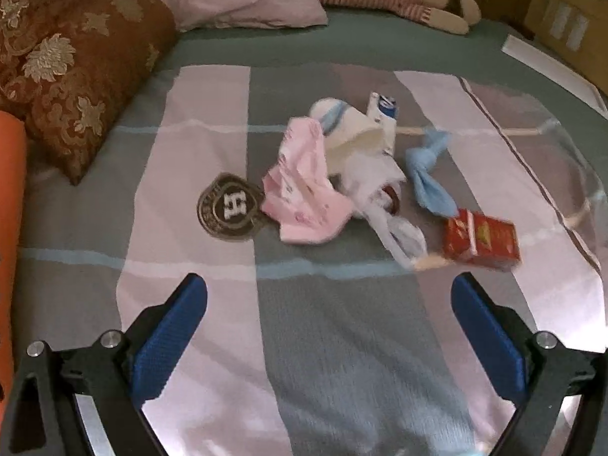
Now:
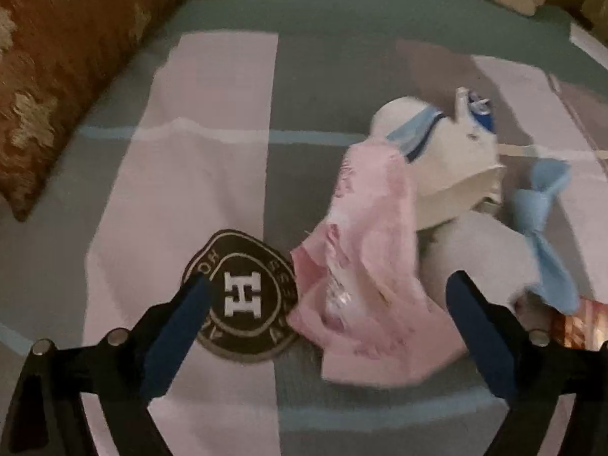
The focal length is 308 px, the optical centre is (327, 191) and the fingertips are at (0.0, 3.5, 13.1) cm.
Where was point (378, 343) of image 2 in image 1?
[310, 214]
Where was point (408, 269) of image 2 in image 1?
[322, 174]
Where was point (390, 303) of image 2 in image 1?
[313, 192]
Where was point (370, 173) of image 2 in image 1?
[300, 129]
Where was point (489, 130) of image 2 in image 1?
[391, 117]
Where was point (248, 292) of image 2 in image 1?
[238, 202]
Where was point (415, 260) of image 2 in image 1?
[326, 170]
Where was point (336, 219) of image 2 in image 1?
[283, 152]
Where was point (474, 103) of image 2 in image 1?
[383, 102]
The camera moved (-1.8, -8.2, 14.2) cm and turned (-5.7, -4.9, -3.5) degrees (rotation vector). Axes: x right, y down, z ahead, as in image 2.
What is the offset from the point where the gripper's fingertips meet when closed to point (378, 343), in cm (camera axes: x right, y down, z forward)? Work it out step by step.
Match in image 1: (310, 214)
Lens distortion: too large to triangulate
Estimated depth ≈ 13.7 cm
Right of the camera ≈ 2.5 cm
Down from the camera ≈ 7.5 cm
From the fingertips = (right, down, depth) - fingertips = (2.5, 7.5, 13.7) - (0.0, 3.5, 13.1) = (2.5, 4.0, 0.6) cm
Is that point where the fingertips would close? no
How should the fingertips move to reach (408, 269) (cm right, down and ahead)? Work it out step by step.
Match in image 1: (322, 174)
Lens distortion: small
With the camera's turn undone = (322, 174) rotated by (5.7, 4.9, 3.5) degrees = (350, 143)
Disparity in y = 143 - 269 = -126 px
Pixels from centre = 143 - 191 = -48 px
Depth = (focal length · move down - pixels from centre · move ahead) / disparity = (308 · (-8.2) - (-48) · 14.2) / (-126) = (-2525.6 - (-681.6)) / (-126) = -1844 / (-126) = 14.6 cm
Right of the camera ≈ 4.1 cm
Down from the camera ≈ 3.9 cm
From the fingertips = (right, down, depth) - fingertips = (4.1, 3.9, 14.6) - (0.0, 3.5, 13.1) = (4.1, 0.4, 1.5) cm
Is that point where the fingertips would close? maybe
